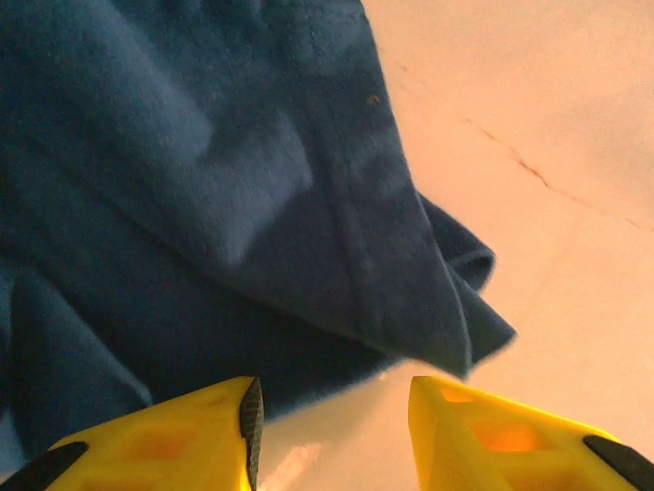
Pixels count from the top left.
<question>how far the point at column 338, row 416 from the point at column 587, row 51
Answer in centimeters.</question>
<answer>14 cm</answer>
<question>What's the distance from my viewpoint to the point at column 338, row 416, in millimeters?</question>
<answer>117 mm</answer>
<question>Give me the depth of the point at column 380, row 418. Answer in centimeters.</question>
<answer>12 cm</answer>
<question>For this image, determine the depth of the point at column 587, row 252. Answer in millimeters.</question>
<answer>136 mm</answer>
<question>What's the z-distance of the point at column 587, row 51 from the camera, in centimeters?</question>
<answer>14 cm</answer>
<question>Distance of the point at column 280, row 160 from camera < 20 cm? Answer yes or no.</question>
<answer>Yes</answer>
